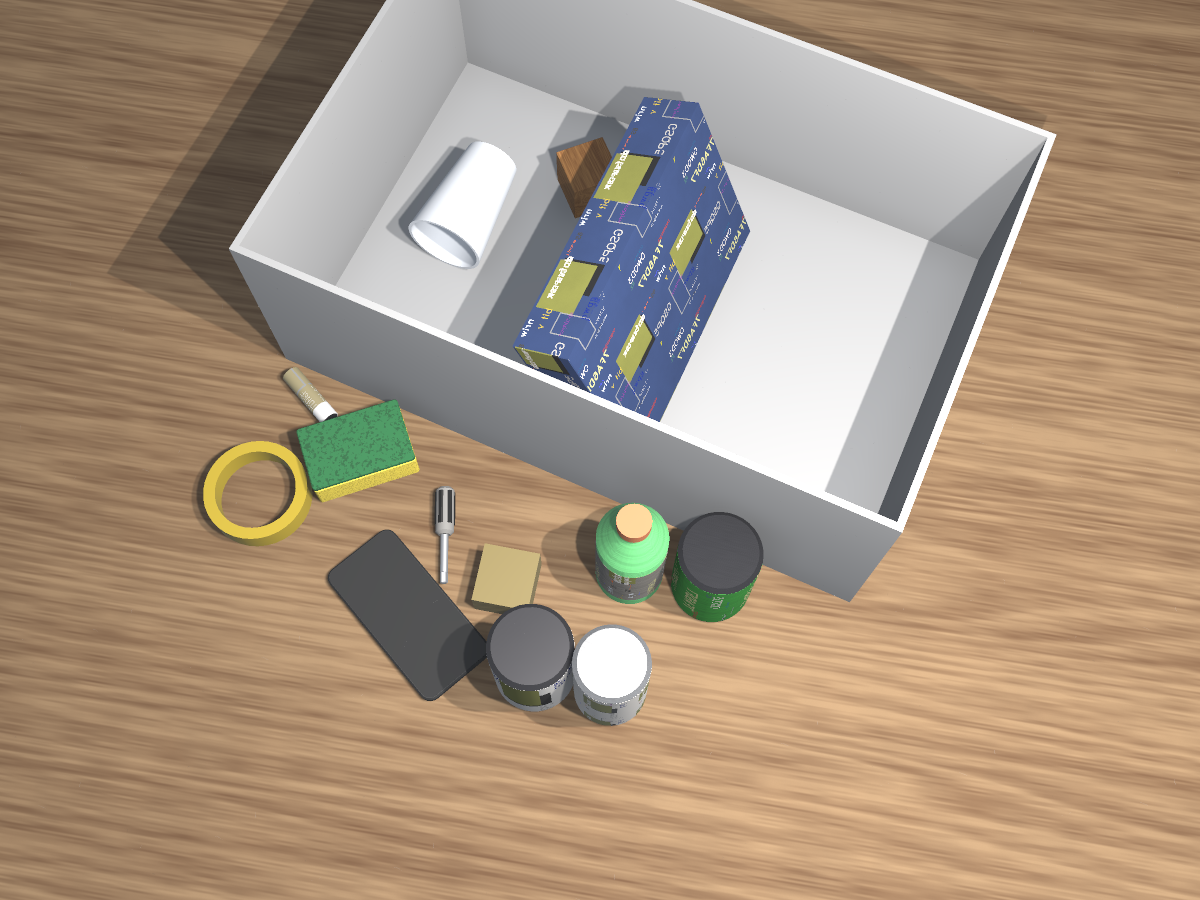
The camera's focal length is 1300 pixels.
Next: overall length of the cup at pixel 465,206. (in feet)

It comes to about 0.4 ft.

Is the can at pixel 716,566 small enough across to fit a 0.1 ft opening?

no

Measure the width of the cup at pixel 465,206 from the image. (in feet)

Probably around 0.2 ft.

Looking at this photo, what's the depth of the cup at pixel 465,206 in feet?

I'd say 4.2 ft.

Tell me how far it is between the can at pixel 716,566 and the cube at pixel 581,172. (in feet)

The distance is about 1.5 ft.

